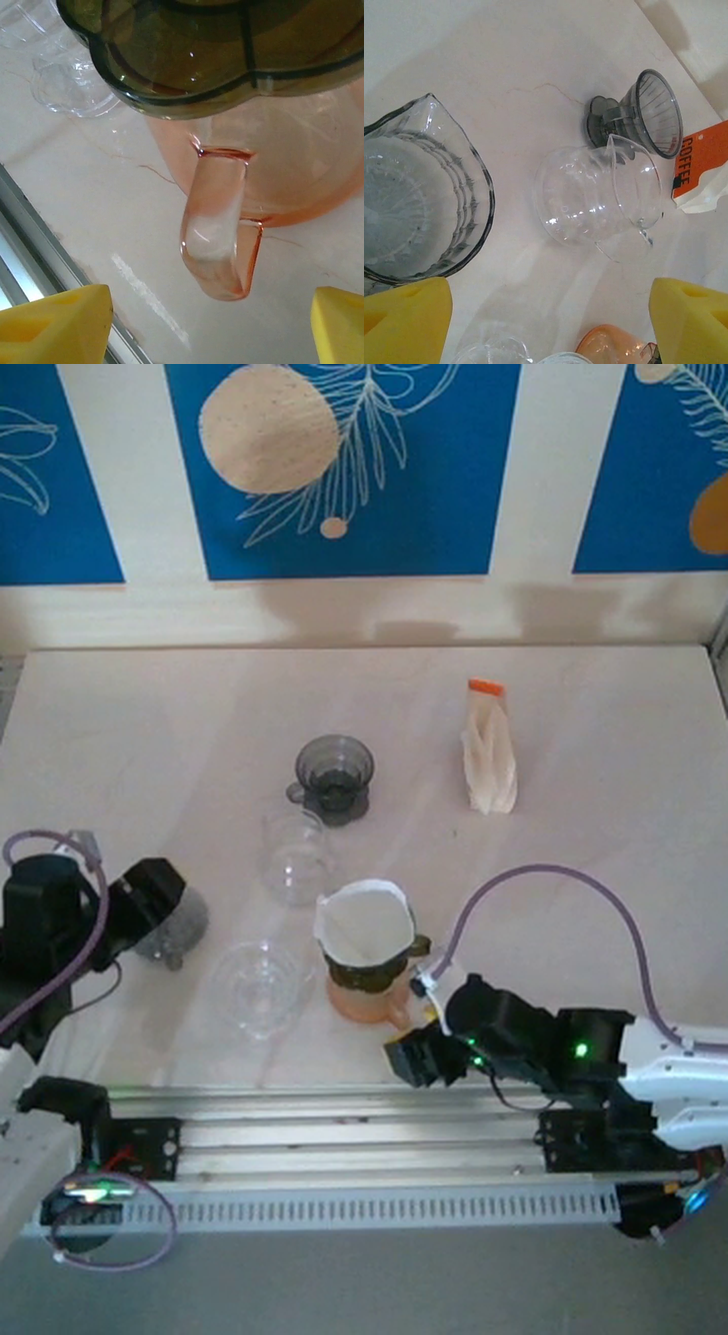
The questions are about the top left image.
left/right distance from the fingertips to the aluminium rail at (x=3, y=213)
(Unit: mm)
Maybe 134 mm to the left.
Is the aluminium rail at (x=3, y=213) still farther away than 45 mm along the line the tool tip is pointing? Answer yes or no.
Yes.
